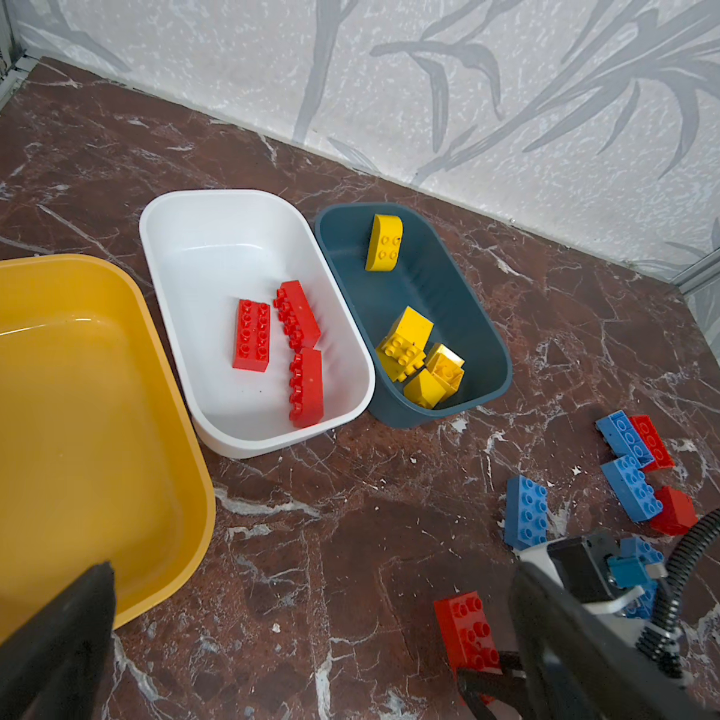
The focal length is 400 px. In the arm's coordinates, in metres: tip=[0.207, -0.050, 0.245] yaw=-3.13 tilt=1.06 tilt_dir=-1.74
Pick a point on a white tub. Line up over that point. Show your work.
White tub: pixel (227, 243)
Going straight down, the gripper lands at: (200, 618)
Gap right in the image ≈ -0.017 m (measured parallel to the ground, though from here the point appears right of the landing spot)
Gap up in the image ≈ 0.329 m
Image right, in the arm's axes = (cos(yaw), sin(yaw)) = (cos(-3.13), sin(-3.13)) = (-1.000, -0.012)
Image up, in the arm's axes = (-sin(yaw), cos(yaw)) = (0.012, -1.000)
Move = gap right × image right + gap up × image up = -0.017 × (-1.000, -0.012) + 0.329 × (0.012, -1.000) = (0.021, -0.329) m
Target = tip + move = (0.207, -0.050) + (0.021, -0.329) = (0.228, -0.379) m
Distance to move = √(0.021² + (-0.329)²) = 0.330 m
Already lined up (within 0.02 m)? 0.330 ≥ 0.02, so no
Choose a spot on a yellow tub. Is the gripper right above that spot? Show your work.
Yellow tub: pixel (31, 458)
Going straight down, the gripper lands at: (200, 618)
Gap right in the image ≈ -0.134 m
Gap up in the image ≈ 0.093 m
Image right, in the arm's axes = (cos(yaw), sin(yaw)) = (cos(-3.13), sin(-3.13)) = (-1.000, -0.012)
Image up, in the arm's axes = (-sin(yaw), cos(yaw)) = (0.012, -1.000)
Move = gap right × image right + gap up × image up = -0.134 × (-1.000, -0.012) + 0.093 × (0.012, -1.000) = (0.135, -0.091) m
Target = tip + move = (0.207, -0.050) + (0.135, -0.091) = (0.342, -0.141) m
Distance to move = √(0.135² + (-0.091)²) = 0.163 m
Lined up (within 0.02 m)? 0.163 ≥ 0.02, so no
